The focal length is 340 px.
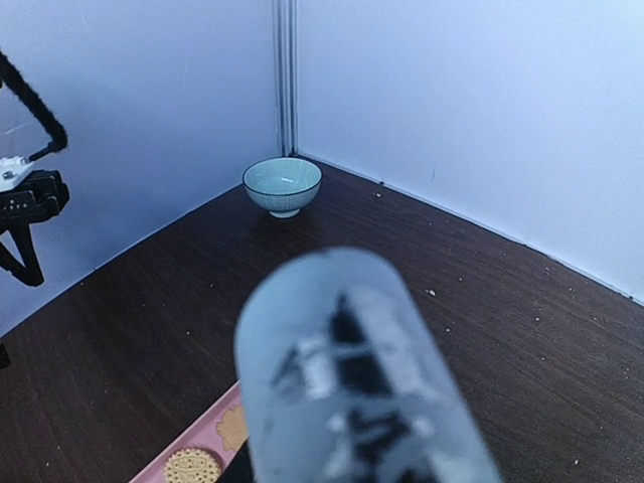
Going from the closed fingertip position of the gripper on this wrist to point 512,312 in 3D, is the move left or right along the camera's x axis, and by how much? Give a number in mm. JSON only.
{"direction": "right", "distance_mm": 220}

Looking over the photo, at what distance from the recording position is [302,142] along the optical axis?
2.231 feet

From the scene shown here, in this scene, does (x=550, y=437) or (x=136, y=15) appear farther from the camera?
(x=136, y=15)

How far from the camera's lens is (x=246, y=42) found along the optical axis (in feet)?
1.661

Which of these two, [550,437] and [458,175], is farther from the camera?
[458,175]

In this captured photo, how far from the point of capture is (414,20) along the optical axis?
16.47 inches

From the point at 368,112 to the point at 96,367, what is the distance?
539 mm

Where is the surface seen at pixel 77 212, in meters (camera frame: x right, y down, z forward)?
(-0.349, -0.037, 0.389)

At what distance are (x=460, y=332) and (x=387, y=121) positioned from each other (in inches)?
14.10

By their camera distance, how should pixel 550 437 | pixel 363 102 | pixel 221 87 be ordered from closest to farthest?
pixel 550 437, pixel 221 87, pixel 363 102

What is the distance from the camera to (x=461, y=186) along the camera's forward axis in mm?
510

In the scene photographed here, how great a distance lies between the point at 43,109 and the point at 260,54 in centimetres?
37.7

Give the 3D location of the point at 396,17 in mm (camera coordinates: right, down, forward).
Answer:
(105, -332, 430)

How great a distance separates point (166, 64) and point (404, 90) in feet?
1.187

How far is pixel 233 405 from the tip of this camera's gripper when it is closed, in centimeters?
21.3

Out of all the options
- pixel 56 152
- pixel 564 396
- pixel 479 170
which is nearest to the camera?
pixel 564 396

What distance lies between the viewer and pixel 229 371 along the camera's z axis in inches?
11.80

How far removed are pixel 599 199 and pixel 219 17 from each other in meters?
0.627

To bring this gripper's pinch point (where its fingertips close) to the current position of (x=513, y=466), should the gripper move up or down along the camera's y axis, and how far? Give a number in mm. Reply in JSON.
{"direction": "down", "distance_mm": 144}

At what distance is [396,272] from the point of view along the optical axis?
1.359ft

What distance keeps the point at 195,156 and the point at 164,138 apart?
0.071 meters

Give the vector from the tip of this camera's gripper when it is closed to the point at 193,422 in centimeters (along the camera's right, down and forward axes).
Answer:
(-11.9, 10.6, 16.4)

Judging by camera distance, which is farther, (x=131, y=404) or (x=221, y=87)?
(x=221, y=87)

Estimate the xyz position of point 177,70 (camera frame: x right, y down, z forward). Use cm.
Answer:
(-22.3, -25.1, 43.3)

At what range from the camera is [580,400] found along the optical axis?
261 mm

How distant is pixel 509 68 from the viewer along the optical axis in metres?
0.373

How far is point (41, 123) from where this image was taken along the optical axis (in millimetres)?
302
